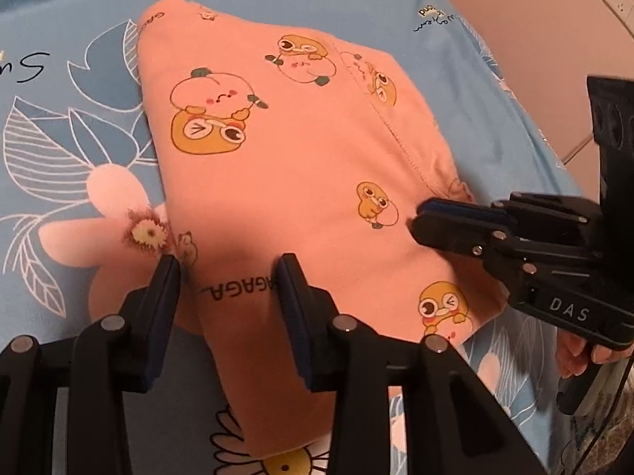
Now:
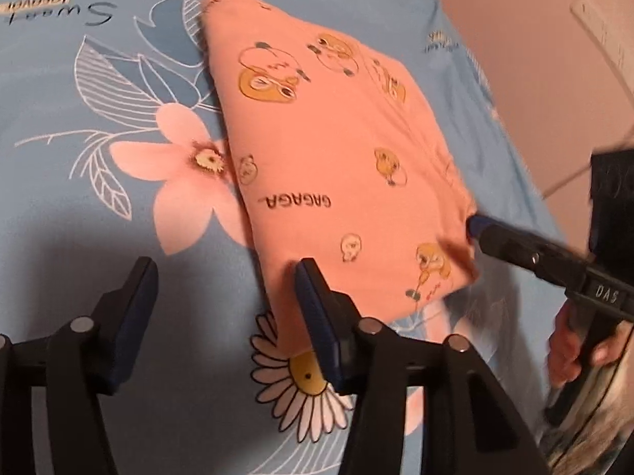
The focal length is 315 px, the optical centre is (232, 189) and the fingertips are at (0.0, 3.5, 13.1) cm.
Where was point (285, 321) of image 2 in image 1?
[249, 422]
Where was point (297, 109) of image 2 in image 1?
[246, 155]
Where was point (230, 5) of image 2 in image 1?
[163, 25]
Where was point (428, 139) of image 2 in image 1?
[426, 152]
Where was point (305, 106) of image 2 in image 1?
[259, 146]
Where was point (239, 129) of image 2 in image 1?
[175, 196]
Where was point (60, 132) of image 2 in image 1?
out of view
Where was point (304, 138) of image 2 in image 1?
[253, 192]
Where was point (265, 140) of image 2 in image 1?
[205, 208]
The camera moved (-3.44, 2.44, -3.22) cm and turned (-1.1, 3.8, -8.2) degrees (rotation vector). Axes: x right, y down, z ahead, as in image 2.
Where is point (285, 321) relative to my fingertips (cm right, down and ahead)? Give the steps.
Same point in image 1: (249, 422)
Lens distortion: too large to triangulate
Depth ≈ 12.0 cm
Right of the camera ≈ 2.2 cm
Down from the camera ≈ 5.4 cm
From the fingertips = (right, down, depth) - fingertips = (2.2, 5.4, 12.0) - (0.0, 3.5, 13.1) = (2.2, 1.9, -1.1) cm
Between the fingers? maybe
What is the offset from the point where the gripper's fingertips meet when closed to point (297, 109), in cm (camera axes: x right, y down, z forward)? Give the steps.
Same point in image 1: (246, 155)
Lens distortion: small
Corrected for the turn = (246, 155) rotated by (1.1, -3.8, 8.2) degrees = (230, 150)
Shift in x = 230 - 297 = -67 px
Pixels from centre = 230 - 232 = -2 px
Depth = (focal length * move right - pixels from centre * move ahead) / shift = (315 * (-3.44) - (-2) * (-3.22)) / (-67) = (-1083.6 - 6.44) / (-67) = -1090.04 / (-67) = 16.3 cm
Right of the camera ≈ 3.5 cm
Down from the camera ≈ -4.3 cm
From the fingertips = (right, down, depth) - fingertips = (3.5, -4.3, 16.3) - (0.0, 3.5, 13.1) = (3.5, -7.8, 3.2) cm
Between the fingers? no
